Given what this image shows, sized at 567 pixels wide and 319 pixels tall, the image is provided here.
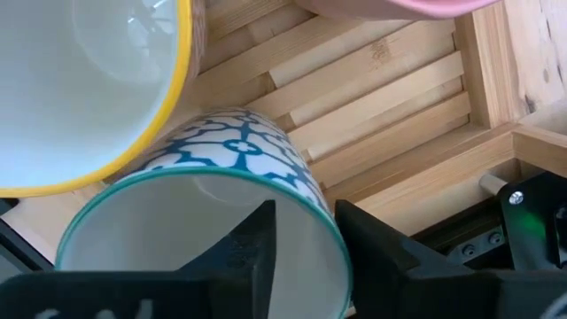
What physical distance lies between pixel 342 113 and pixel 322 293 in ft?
0.377

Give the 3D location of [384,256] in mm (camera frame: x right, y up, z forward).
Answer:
(24, -22, 67)

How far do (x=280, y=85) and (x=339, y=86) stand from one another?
0.036m

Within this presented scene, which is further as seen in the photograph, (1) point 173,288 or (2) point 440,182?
(2) point 440,182

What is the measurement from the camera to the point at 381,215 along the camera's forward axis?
0.609ft

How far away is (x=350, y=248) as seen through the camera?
3.52 inches

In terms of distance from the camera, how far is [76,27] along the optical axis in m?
0.149

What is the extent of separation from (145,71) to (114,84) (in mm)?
18

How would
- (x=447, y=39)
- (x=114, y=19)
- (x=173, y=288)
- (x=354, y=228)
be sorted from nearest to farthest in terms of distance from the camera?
(x=173, y=288)
(x=354, y=228)
(x=114, y=19)
(x=447, y=39)

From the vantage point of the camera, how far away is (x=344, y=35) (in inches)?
6.52

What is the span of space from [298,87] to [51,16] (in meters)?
0.130

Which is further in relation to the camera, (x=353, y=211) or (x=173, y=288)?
(x=353, y=211)

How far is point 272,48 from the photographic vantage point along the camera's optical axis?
0.538ft

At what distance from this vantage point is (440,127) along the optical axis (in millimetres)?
195

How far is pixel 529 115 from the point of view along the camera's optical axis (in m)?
0.201

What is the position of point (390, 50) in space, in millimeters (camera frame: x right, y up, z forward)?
(65, 67, 172)

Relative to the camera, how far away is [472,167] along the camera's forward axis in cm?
18.1

